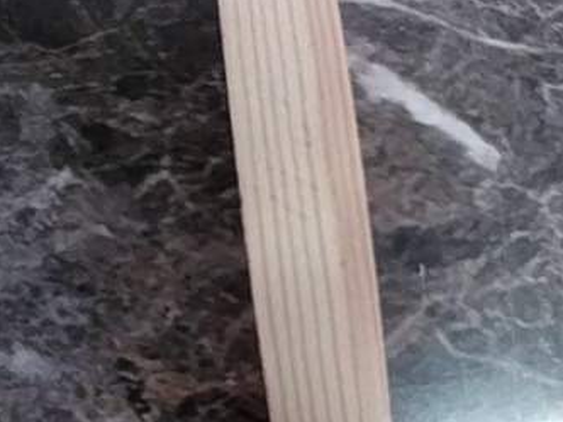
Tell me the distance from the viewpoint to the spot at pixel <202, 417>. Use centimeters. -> 10.5
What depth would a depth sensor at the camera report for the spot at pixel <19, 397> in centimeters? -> 10.5
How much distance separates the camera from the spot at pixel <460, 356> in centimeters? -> 10.5
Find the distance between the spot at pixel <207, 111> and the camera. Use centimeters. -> 10.6
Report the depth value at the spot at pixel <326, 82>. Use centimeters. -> 10.1
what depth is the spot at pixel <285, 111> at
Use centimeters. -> 10.0
